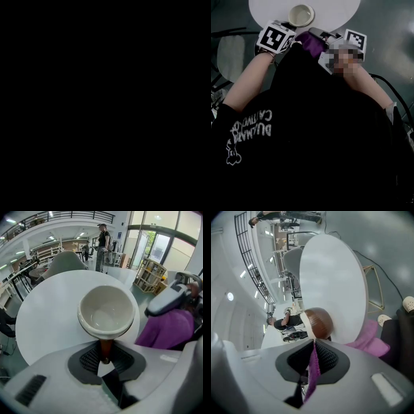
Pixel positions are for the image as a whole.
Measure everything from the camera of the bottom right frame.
Give me the range from the camera to the spot at pixel (277, 335). Measure in cm.
279.5 centimetres
What's the extra depth of the spot at pixel (291, 261) beyond the spot at pixel (329, 342)? Measure in cm.
41.2 centimetres
Does the camera see the spot at pixel (272, 302) from a shorter distance than the spot at pixel (351, 350)? Write 1 for yes and 0 for no.
0
Estimate depth: the spot at pixel (307, 342). Measure in cm.
9.6 centimetres
need distance the spot at pixel (329, 342) to the spot at pixel (272, 302)
Measure in cm.
652.4 centimetres
Could you estimate how far the spot at pixel (271, 309) is from the camera? Measure in cm.
499.6 centimetres
